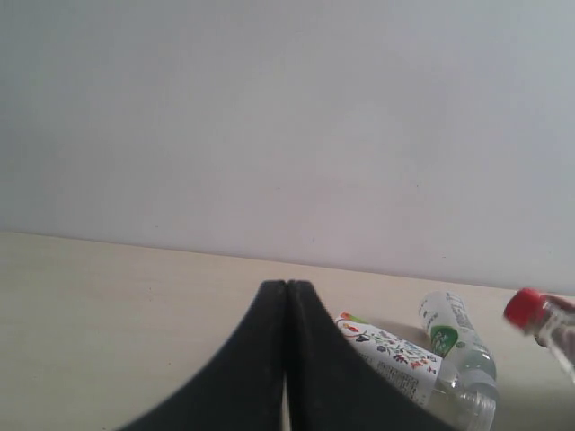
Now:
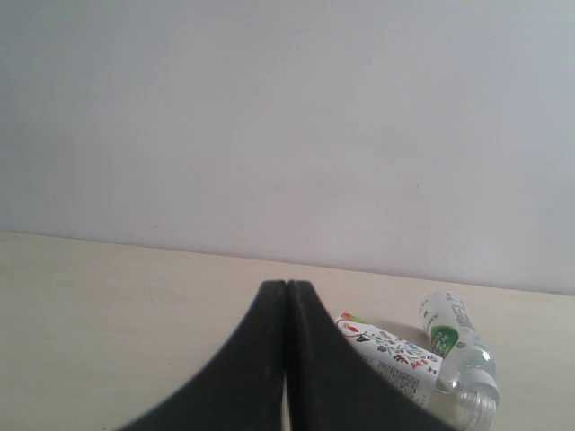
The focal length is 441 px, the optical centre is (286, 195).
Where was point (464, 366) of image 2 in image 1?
[464, 366]
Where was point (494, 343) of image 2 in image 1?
[493, 343]
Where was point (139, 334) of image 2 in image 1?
[140, 334]
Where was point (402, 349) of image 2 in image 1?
[401, 349]
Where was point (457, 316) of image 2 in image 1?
[457, 316]
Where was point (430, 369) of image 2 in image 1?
[430, 369]
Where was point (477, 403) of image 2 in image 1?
[477, 403]
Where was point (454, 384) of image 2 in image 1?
[453, 384]
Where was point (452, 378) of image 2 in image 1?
[451, 378]
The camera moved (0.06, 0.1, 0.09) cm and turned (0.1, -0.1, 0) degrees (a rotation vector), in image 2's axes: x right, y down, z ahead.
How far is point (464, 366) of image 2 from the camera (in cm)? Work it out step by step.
In image 1: (464, 366)
Lens distortion: small
Corrected for the turn = (464, 366) rotated by (-0.1, 0.1, 0) degrees = (465, 367)
Shift in x = 465 - 464 = 1 px, too small to triangulate
Estimated depth: about 44.2 cm
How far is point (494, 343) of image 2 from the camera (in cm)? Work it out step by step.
In image 1: (493, 343)
Lens distortion: small
Corrected for the turn = (493, 343) rotated by (-0.1, 0.1, 0) degrees = (494, 344)
Shift in y = 344 - 343 = 1 px, too small to triangulate
Estimated depth: about 62.4 cm
